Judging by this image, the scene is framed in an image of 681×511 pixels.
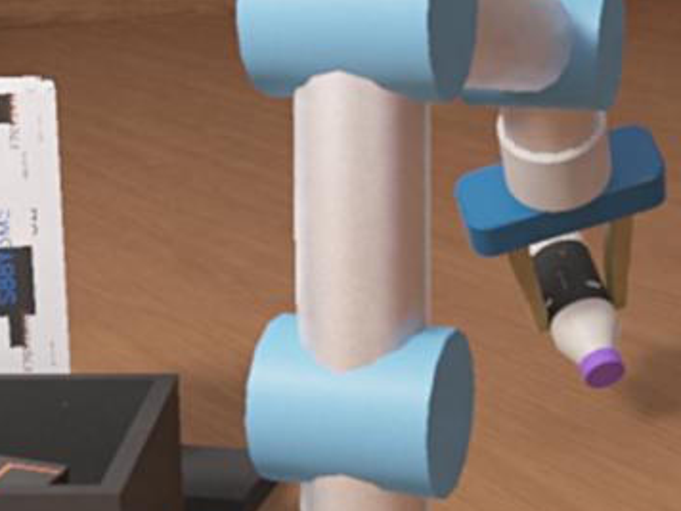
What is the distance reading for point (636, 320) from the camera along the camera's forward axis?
1626 millimetres

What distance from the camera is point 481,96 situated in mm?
1133

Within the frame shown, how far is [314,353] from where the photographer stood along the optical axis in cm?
86.2

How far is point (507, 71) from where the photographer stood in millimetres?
1001

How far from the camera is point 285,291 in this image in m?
1.75

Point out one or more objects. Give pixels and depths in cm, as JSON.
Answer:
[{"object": "bottle", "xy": [578, 309], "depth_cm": 131.3}]

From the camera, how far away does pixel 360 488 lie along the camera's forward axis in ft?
2.85

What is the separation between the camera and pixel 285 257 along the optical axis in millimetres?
1884

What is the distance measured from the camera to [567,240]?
53.47 inches
